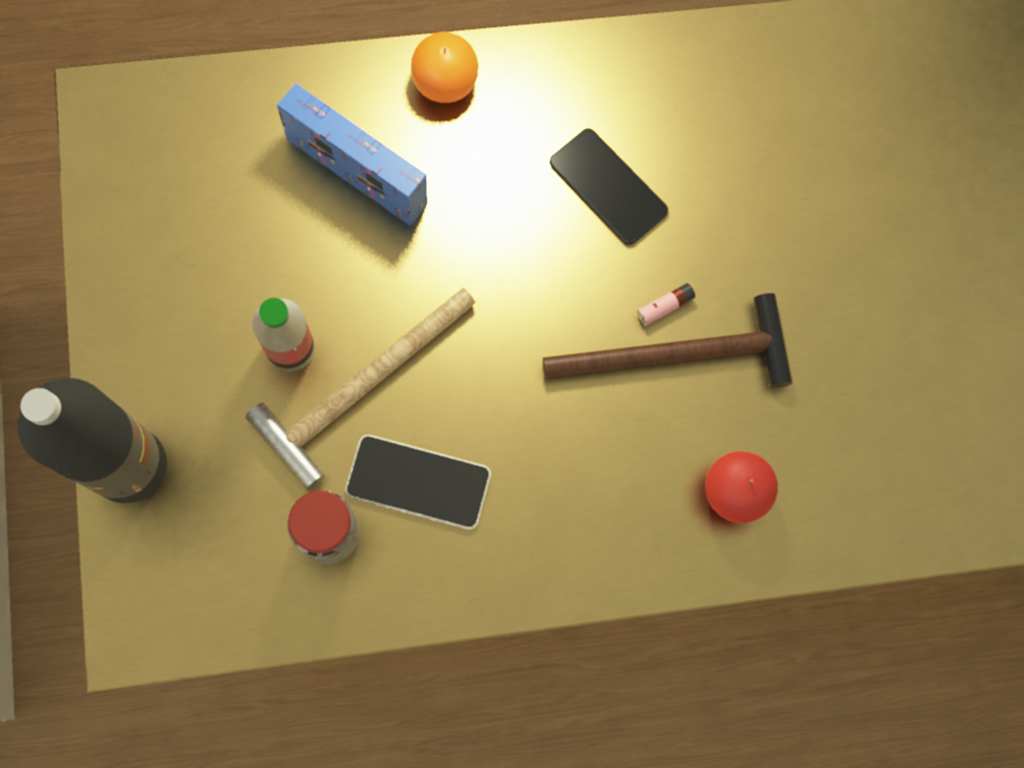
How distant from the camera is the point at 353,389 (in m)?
1.373

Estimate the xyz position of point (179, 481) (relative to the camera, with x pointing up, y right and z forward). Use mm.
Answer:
(-111, -377, 1362)

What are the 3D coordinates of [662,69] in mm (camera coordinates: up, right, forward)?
(397, 190, 1518)

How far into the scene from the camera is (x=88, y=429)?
111.4 cm

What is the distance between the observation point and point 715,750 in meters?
1.933

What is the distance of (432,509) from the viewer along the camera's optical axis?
4.471 feet

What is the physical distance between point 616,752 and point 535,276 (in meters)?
0.875

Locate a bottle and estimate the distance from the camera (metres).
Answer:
[284, 334], 1.287 metres

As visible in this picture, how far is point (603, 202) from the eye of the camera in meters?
1.463

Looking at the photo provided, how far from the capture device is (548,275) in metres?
1.445

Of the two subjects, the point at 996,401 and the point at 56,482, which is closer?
the point at 996,401

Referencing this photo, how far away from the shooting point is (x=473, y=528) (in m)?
1.369

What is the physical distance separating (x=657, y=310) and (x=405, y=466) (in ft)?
1.143

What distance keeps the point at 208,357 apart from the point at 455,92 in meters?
0.430

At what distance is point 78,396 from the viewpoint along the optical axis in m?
1.113

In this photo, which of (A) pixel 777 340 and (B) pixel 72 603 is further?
(B) pixel 72 603

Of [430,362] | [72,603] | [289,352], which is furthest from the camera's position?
[72,603]

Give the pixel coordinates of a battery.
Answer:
(666, 304)

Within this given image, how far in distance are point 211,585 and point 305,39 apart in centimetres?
120.3
